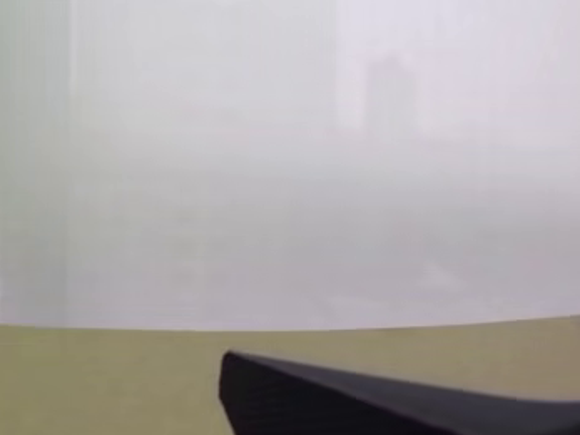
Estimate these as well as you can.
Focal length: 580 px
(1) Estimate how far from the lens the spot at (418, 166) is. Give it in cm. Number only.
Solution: 76.7
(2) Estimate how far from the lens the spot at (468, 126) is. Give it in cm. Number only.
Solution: 78.5
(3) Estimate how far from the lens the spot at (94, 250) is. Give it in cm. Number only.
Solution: 64.4
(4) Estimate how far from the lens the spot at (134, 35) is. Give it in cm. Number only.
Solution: 61.6
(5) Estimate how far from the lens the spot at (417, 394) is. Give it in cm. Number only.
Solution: 7.7
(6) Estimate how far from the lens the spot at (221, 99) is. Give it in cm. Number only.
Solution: 66.3
